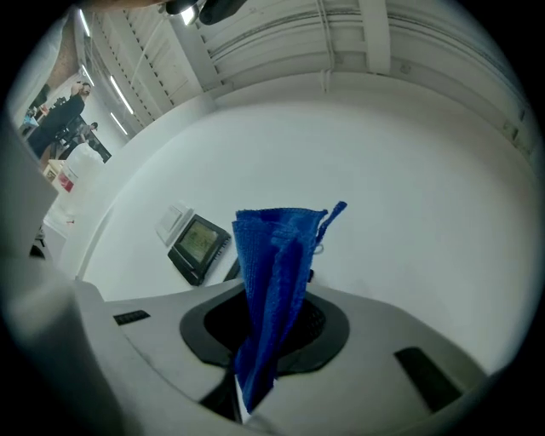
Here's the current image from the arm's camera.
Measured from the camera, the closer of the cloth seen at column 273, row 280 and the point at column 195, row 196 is the cloth seen at column 273, row 280.
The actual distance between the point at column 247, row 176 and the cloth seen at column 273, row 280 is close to 22.4cm.
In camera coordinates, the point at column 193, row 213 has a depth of 23.7cm.
